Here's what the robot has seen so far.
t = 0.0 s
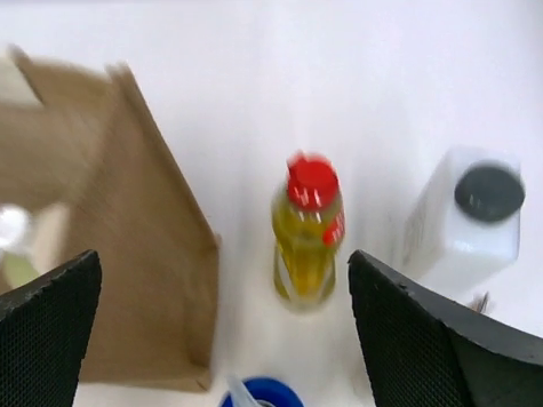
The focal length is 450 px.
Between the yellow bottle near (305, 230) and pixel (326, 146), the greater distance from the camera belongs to pixel (326, 146).
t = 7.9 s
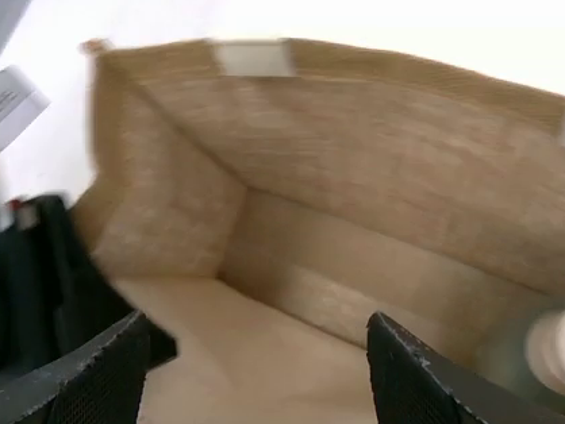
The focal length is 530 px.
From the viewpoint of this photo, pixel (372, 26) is fifty-four centimetres away.
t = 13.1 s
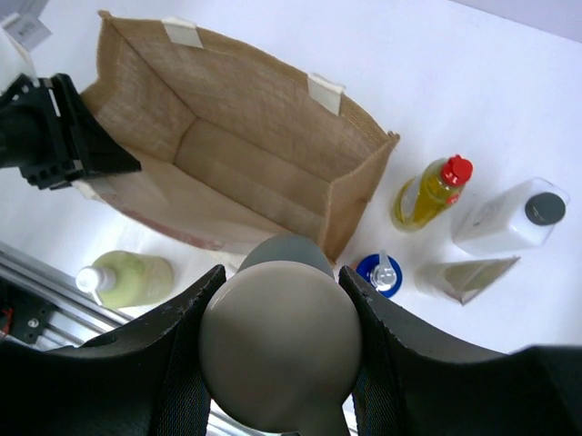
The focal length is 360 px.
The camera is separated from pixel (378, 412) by eight centimetres.
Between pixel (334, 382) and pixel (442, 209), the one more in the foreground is pixel (334, 382).
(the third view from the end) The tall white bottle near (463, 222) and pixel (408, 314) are nineteen centimetres apart.
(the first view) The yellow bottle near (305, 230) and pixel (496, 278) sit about twenty-four centimetres from each other.
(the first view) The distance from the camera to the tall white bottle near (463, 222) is twenty-eight centimetres.
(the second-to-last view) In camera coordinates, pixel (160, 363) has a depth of thirty-one centimetres.
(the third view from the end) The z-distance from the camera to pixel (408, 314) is ten centimetres.
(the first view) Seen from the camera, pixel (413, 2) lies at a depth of fifty-seven centimetres.
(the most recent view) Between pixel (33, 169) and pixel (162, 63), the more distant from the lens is pixel (162, 63).
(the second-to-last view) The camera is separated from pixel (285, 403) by thirty-four centimetres.
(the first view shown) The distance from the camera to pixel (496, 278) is forty-three centimetres.
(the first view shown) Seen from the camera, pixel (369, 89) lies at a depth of fifty-two centimetres.
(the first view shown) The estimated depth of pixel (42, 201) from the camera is thirty-five centimetres.
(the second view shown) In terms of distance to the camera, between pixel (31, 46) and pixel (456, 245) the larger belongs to pixel (31, 46).
